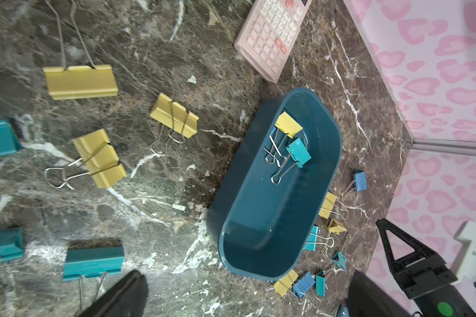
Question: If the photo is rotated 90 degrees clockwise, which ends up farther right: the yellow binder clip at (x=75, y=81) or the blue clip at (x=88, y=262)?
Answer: the yellow binder clip

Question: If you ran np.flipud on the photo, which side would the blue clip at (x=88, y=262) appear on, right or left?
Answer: left

